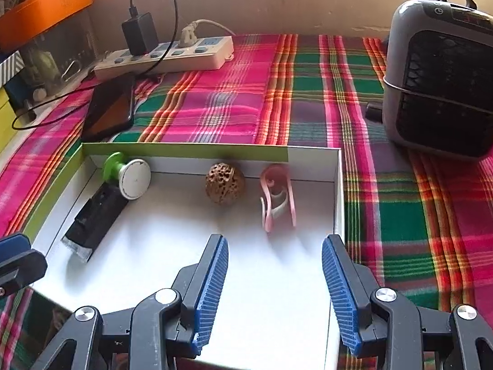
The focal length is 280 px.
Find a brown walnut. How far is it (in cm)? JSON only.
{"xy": [225, 183], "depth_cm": 19.4}
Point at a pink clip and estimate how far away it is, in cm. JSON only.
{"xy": [277, 201], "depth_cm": 19.3}
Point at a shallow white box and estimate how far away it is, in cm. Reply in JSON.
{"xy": [166, 244], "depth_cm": 18.8}
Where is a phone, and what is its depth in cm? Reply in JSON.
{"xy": [111, 108], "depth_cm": 31.9}
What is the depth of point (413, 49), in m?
0.17
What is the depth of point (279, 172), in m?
0.20
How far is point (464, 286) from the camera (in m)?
0.14
